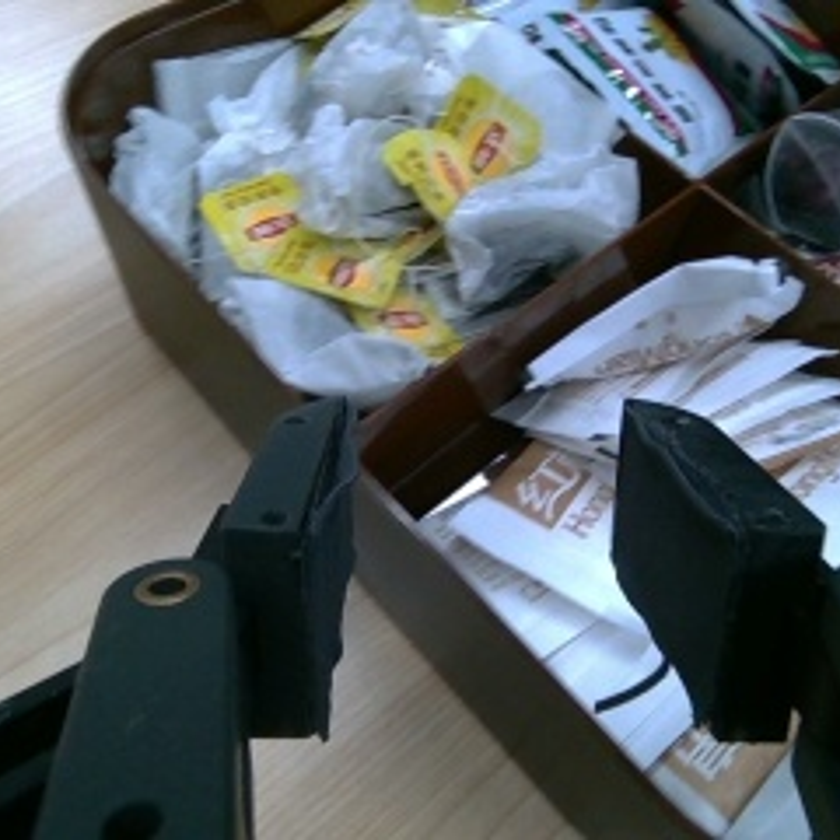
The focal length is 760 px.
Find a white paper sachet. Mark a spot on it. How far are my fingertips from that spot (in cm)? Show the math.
Where the fingertips would meet: pixel (485, 470), depth ≈ 11.4 cm
White paper sachet: pixel (712, 306), depth ≈ 17.6 cm
Ahead = object depth - fingertip depth = 17.6 - 11.4 = 6.2 cm
Right of the fingertips ≈ 5.8 cm
Down from the fingertips ≈ -3.4 cm
Distance = √(ahead² + right² + down²) = √(6.2² + 5.8² + (-3.4)²) = 9.1 cm
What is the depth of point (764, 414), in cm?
18.2
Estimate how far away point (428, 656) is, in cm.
18.0
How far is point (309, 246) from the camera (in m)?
0.198
